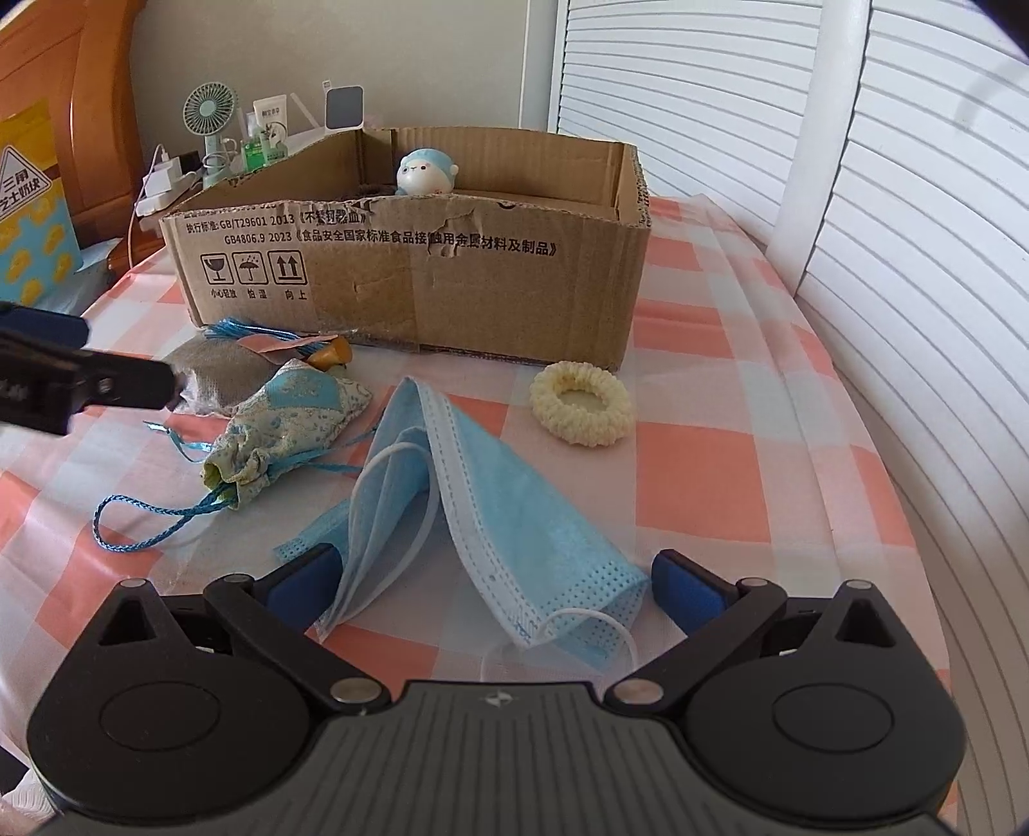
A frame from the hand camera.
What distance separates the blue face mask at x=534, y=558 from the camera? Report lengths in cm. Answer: 11.3
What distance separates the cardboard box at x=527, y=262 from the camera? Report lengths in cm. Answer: 18.7
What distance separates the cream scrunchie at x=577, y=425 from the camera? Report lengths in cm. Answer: 18.9
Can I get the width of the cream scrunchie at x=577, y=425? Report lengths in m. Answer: 0.046
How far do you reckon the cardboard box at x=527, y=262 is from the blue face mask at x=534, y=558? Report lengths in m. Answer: 0.125
